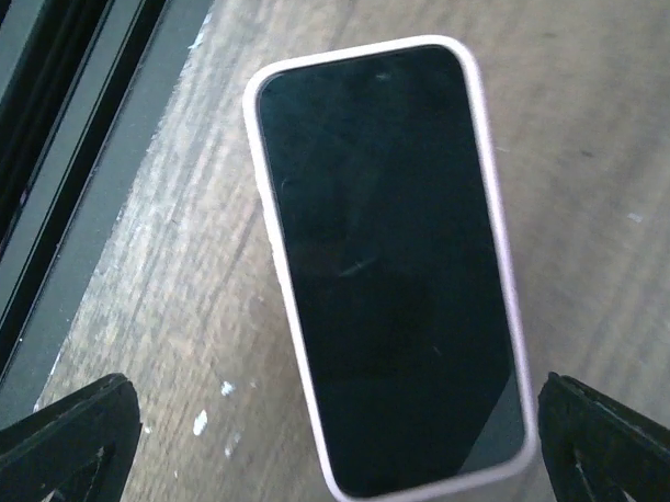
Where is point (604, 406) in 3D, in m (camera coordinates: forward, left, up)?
(0.076, -0.048, -0.028)

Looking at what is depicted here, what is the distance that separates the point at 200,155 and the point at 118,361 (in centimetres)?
7.6

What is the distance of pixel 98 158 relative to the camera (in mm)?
141

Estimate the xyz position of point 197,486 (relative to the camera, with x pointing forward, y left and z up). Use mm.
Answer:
(152, 49, -84)

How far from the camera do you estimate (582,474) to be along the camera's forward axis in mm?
81

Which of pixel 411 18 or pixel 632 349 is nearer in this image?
pixel 411 18

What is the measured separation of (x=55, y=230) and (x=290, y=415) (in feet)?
0.338

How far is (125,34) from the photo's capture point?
0.455 ft

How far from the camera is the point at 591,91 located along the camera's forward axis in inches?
6.07

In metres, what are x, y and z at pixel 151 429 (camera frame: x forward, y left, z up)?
(0.149, 0.064, -0.062)

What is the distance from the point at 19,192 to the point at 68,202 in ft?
0.058

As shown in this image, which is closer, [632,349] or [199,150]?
[199,150]

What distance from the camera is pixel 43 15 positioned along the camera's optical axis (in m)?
0.133

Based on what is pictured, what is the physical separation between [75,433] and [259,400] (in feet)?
0.275

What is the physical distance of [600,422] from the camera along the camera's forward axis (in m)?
0.074

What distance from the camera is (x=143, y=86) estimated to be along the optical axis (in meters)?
0.139

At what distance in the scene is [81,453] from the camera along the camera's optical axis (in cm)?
7.5

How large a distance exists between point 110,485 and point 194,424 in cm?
6.8

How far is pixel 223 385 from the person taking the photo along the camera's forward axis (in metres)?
0.150

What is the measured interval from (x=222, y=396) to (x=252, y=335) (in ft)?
0.079
